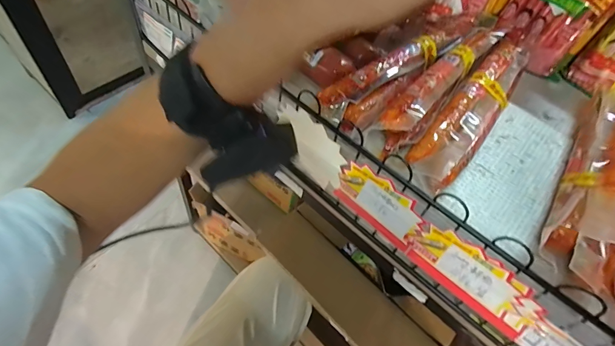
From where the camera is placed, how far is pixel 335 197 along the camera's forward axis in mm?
469

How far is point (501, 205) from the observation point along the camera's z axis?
15.72 inches

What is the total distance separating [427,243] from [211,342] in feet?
1.212

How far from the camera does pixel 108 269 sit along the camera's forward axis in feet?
3.971

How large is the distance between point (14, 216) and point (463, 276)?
36.9 centimetres

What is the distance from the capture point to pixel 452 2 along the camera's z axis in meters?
0.525

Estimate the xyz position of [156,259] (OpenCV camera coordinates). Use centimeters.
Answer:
(-54.1, 31.0, 128.1)

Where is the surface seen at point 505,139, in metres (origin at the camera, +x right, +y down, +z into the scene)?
(0.247, -0.043, 0.460)

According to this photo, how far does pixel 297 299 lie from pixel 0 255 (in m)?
0.518

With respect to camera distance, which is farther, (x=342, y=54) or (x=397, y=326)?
(x=397, y=326)

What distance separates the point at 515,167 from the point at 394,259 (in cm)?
17.9

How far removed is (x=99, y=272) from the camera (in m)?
1.195

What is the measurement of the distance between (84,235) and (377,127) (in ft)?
0.926

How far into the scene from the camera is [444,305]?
43.6 cm

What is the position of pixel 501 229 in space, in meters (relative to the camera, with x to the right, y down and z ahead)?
(0.199, 0.058, 0.381)

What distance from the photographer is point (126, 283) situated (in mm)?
1265

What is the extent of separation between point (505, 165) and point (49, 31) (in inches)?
63.12

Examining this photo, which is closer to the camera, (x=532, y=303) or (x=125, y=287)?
(x=532, y=303)

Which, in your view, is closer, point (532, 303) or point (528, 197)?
point (532, 303)

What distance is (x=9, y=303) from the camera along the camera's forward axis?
7.98 inches

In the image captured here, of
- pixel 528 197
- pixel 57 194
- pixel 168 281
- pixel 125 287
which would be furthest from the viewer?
pixel 125 287

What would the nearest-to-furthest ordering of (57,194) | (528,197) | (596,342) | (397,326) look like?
(57,194), (596,342), (528,197), (397,326)

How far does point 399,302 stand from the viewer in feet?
2.080
